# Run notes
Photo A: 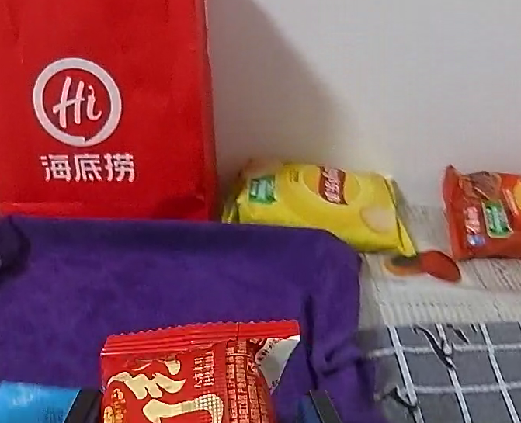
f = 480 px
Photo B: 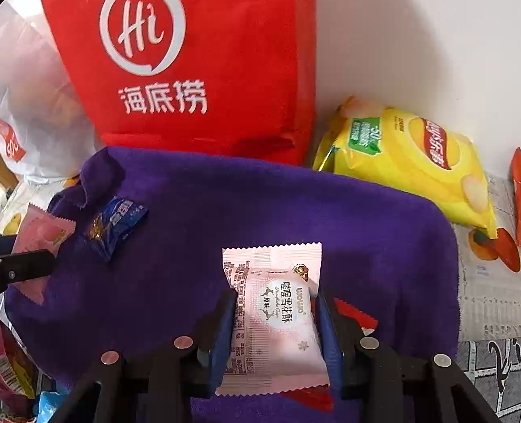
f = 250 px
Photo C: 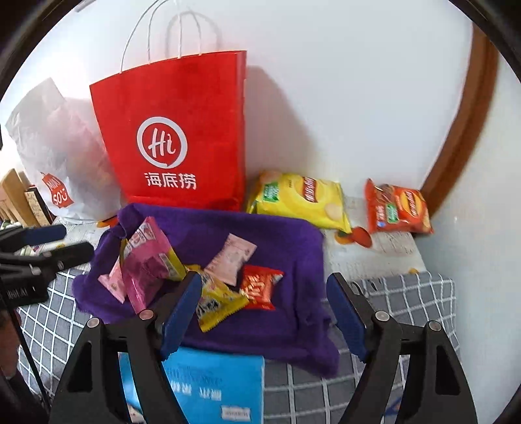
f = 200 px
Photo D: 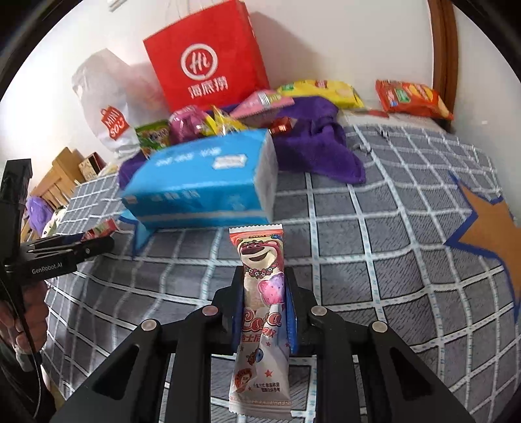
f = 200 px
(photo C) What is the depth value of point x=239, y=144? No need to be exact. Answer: Its depth is about 0.26 m.
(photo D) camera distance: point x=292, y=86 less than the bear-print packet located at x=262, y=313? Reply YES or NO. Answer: NO
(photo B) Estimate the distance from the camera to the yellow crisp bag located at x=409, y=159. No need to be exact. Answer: About 0.18 m.
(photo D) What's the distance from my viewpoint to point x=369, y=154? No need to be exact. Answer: The camera is 0.21 m from point x=369, y=154.
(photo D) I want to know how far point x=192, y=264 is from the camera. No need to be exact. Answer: The depth is 0.17 m.
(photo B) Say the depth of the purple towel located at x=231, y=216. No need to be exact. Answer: The camera is 0.20 m from the purple towel located at x=231, y=216.
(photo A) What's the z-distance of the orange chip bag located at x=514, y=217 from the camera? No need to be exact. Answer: It's 0.47 m away.
